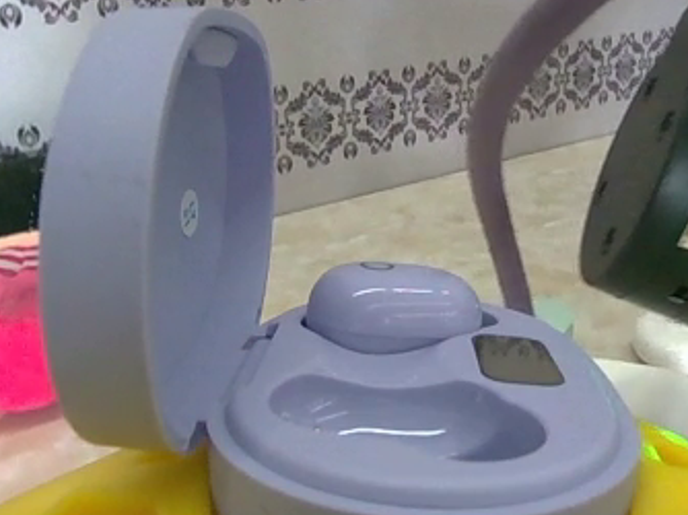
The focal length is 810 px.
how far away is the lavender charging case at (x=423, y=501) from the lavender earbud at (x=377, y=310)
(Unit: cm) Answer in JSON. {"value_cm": 3.3}
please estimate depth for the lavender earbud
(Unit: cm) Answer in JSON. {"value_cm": 9.0}
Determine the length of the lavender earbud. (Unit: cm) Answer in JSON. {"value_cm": 2.0}
